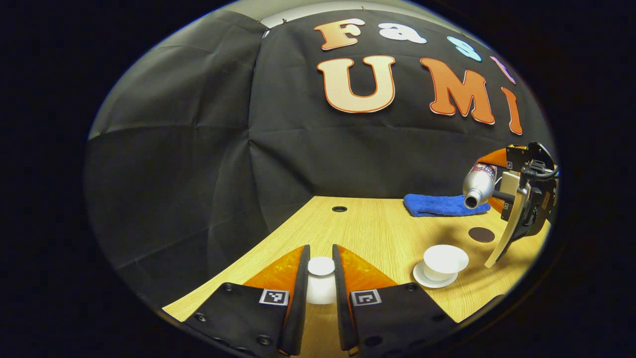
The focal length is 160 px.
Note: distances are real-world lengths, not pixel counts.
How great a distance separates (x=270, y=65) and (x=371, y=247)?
0.876 meters

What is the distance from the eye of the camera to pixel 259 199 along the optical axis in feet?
2.274

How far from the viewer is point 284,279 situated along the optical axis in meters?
0.084

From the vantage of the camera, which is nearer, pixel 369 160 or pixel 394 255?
pixel 394 255

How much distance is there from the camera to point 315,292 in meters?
0.077

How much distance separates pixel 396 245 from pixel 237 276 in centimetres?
34.4

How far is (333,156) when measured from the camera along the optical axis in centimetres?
62.1

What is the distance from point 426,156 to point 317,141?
17.56 inches

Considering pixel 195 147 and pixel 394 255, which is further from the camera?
pixel 195 147

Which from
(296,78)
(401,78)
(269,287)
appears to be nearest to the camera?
(269,287)

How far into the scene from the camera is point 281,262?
0.107 m

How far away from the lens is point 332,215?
520mm

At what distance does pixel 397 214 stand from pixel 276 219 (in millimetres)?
552

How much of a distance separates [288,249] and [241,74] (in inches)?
29.06

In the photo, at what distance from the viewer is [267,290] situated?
0.208 feet

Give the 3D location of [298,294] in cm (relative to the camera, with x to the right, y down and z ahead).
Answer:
(-1.1, 7.4, 6.8)

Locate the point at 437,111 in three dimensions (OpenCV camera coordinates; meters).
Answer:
(0.450, -0.299, 0.407)

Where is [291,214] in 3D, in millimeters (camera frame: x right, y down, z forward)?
(-127, 180, 732)

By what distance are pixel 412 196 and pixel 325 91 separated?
598mm

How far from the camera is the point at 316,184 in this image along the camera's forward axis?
0.686 metres

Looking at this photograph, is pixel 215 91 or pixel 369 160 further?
pixel 369 160

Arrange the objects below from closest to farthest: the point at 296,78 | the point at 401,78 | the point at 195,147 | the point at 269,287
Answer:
the point at 269,287 < the point at 195,147 < the point at 401,78 < the point at 296,78

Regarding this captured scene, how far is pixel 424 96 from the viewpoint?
0.408m
